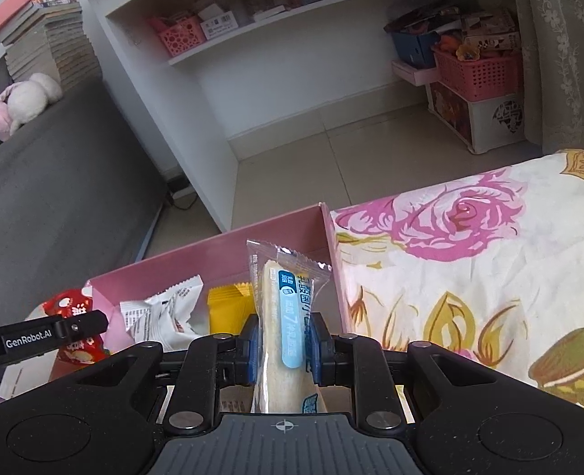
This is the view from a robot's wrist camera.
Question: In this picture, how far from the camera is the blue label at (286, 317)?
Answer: 4.8 in

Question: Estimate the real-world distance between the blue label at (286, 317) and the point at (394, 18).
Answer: 42.3 in

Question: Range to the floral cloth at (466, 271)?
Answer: 8.5 in

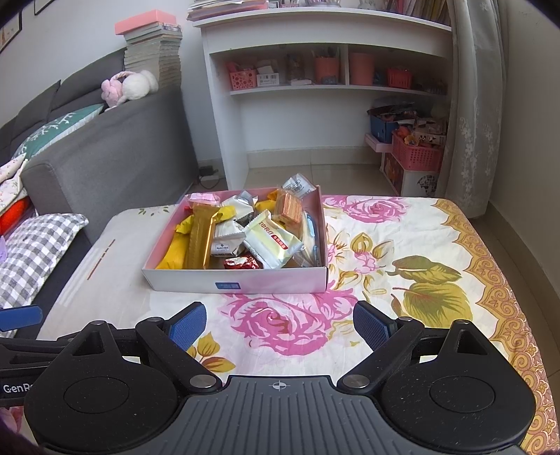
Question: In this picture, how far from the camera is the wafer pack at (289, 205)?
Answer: 14.2 in

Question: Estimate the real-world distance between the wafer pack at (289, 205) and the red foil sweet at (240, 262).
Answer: 4.0 in

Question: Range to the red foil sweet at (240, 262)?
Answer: 13.2 in

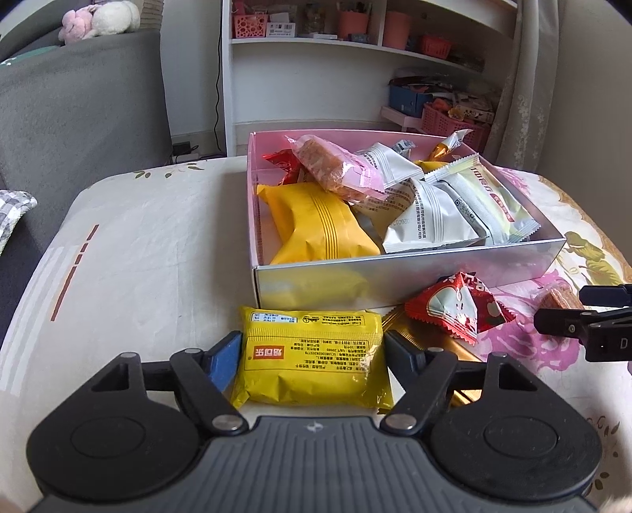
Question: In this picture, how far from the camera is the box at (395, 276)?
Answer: 6.4 in

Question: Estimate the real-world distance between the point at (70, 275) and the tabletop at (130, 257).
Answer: 2.4 in

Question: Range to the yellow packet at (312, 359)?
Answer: 5.1 in

